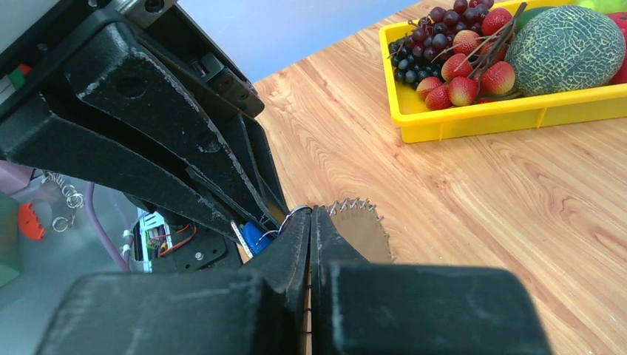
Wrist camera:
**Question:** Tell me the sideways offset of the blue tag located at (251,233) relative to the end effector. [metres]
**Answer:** 0.020 to the left

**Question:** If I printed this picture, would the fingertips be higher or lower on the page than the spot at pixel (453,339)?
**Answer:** higher

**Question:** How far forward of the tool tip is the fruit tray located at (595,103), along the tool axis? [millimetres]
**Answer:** 234

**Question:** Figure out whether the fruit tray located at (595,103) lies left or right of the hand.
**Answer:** right

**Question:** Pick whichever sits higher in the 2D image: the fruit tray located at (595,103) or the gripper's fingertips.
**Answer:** the fruit tray located at (595,103)

